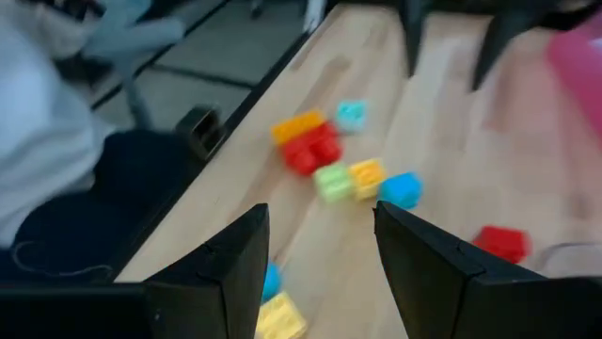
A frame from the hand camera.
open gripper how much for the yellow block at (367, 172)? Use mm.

About 32 mm.

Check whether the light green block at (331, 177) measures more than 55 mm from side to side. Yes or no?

No

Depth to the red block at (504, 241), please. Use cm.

24.0 cm from the camera.

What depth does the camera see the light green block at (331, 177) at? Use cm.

31.2 cm from the camera.

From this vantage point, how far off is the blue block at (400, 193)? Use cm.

The blue block at (400, 193) sits about 27.9 cm away.

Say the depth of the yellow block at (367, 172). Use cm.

Roughly 30.9 cm from the viewpoint.

